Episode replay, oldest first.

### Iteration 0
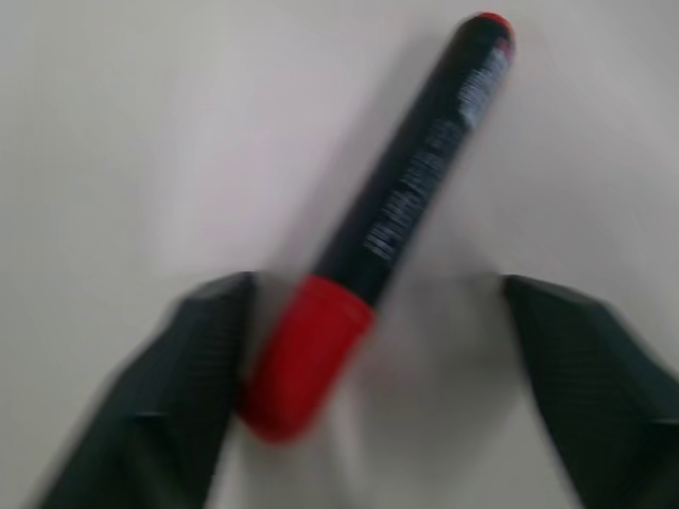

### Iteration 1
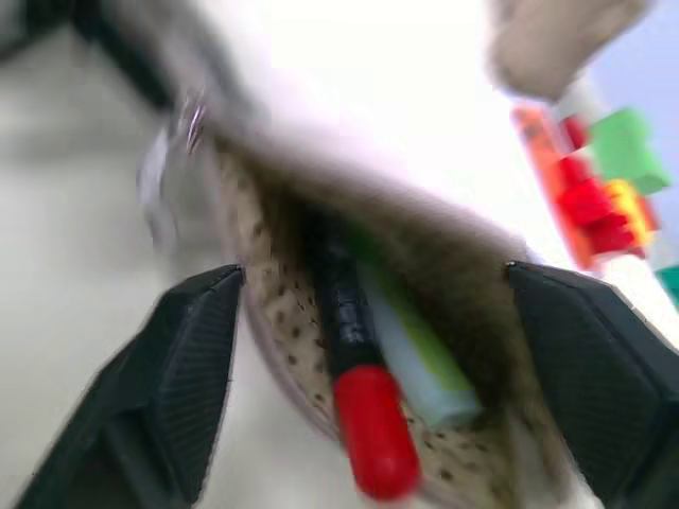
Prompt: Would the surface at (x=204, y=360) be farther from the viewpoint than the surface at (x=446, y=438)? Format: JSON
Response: {"value": false}

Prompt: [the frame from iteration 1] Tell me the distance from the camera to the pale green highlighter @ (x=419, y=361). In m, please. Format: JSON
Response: {"value_m": 0.132}

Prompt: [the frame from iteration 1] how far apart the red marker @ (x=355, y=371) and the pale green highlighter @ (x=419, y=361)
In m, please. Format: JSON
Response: {"value_m": 0.023}

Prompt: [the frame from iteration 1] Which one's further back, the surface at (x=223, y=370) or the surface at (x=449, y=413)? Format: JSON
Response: {"value": "surface at (x=449, y=413)"}

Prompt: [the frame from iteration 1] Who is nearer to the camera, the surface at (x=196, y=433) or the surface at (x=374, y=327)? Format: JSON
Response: {"value": "surface at (x=196, y=433)"}

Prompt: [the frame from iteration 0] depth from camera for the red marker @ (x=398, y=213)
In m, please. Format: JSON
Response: {"value_m": 0.093}

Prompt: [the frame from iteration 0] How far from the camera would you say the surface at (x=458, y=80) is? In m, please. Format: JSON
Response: {"value_m": 0.102}

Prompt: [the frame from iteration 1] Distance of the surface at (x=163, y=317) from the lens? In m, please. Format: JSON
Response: {"value_m": 0.069}

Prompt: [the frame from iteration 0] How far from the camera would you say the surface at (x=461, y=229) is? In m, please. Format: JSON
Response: {"value_m": 0.104}

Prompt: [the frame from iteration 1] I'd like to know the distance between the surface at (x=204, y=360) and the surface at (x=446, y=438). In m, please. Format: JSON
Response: {"value_m": 0.084}

